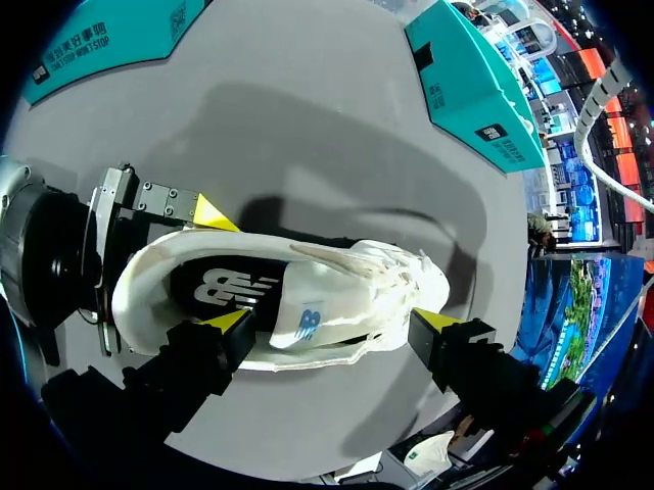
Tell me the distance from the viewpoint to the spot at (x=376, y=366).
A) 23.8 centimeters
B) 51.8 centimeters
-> A
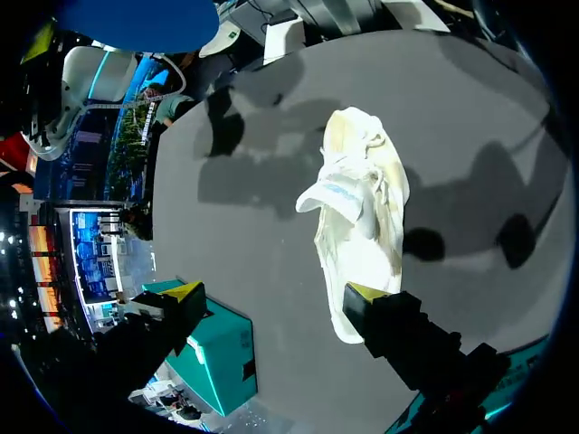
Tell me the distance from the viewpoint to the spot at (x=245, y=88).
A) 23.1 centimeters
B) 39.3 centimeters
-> B
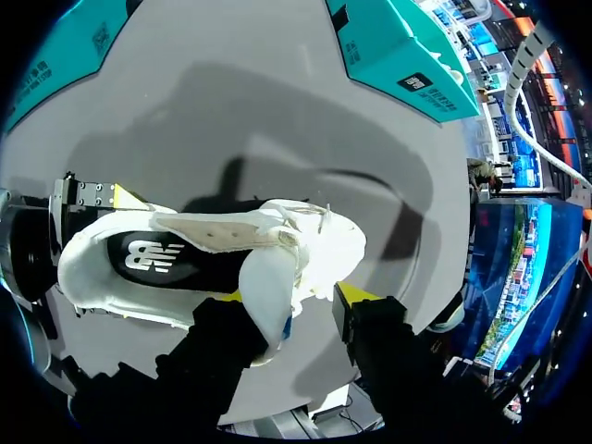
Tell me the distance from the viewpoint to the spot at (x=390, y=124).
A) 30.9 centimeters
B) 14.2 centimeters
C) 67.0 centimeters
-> A
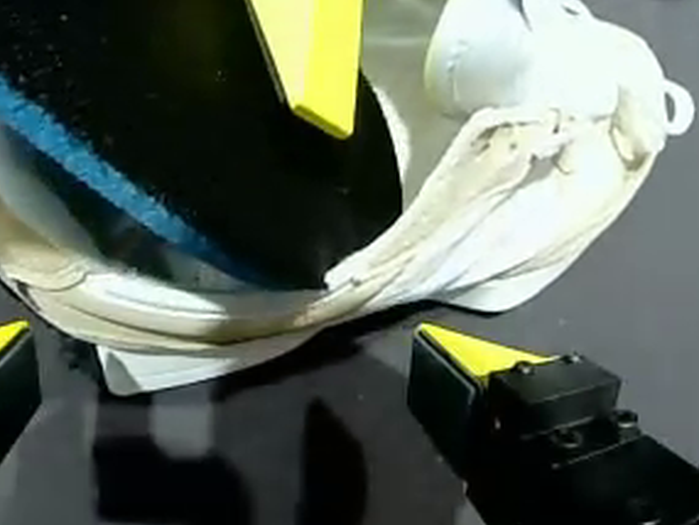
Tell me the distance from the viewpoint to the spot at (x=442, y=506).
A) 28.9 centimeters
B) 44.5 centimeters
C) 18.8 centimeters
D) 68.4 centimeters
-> C
